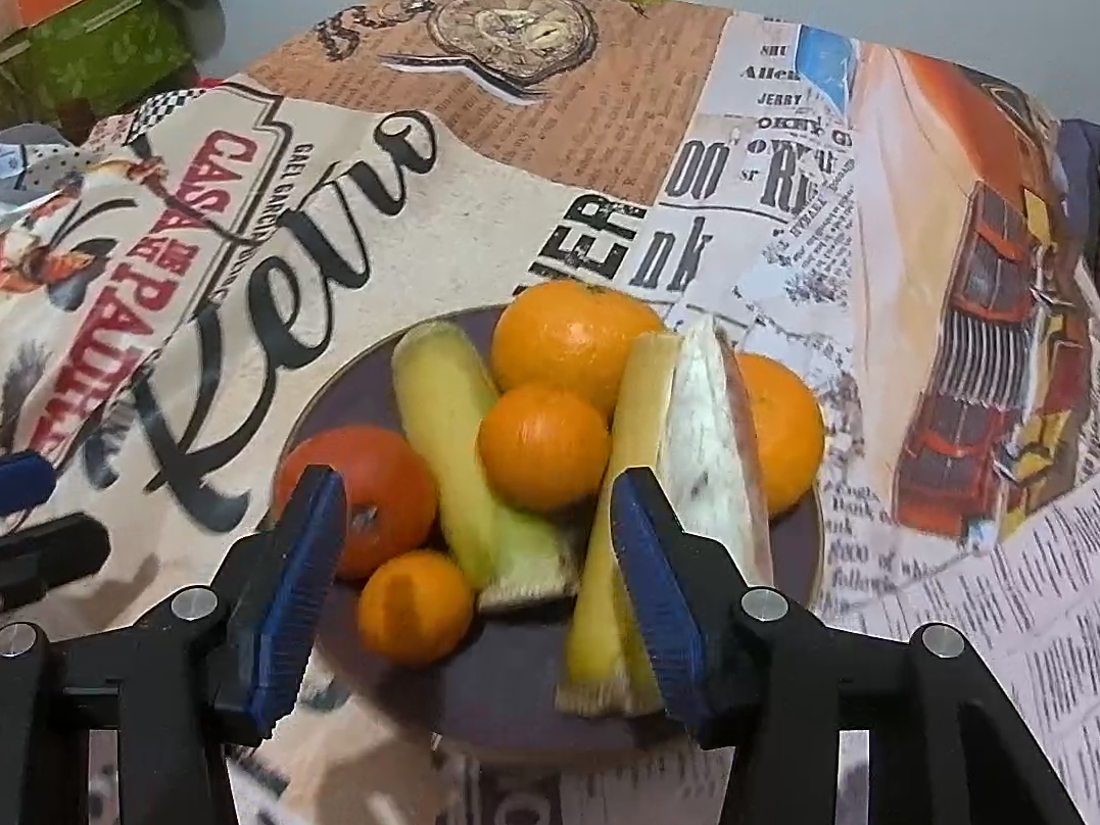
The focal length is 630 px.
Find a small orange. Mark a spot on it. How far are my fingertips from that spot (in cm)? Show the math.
Where the fingertips would meet: at (479, 504), depth ≈ 12.9 cm
Small orange: at (543, 444), depth ≈ 17.0 cm
Forward = object depth − fingertip depth = 17.0 − 12.9 = 4.1 cm
Right of the fingertips ≈ 1.8 cm
Down from the fingertips ≈ -0.5 cm
Total distance = √(forward² + right² + down²) = √(4.1² + 1.8² + (-0.5)²) = 4.5 cm
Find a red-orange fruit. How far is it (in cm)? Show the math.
Position in the image: (370, 496)
Edge pixels: (307, 440), (413, 551)
Size in the image = √((413 − 307)² + (551 − 440)²) = 153 px
Actual size ≈ 4.6 cm
Distance from the camera = focal length × actual size / size in the image = 630 × 4.6 / 153 = 18.9 cm
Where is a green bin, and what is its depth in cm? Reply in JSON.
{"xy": [84, 52], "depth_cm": 110.8}
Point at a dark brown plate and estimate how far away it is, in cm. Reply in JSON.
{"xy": [492, 706], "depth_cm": 16.0}
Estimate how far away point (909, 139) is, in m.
0.322
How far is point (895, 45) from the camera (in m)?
0.936
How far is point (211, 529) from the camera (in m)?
0.223
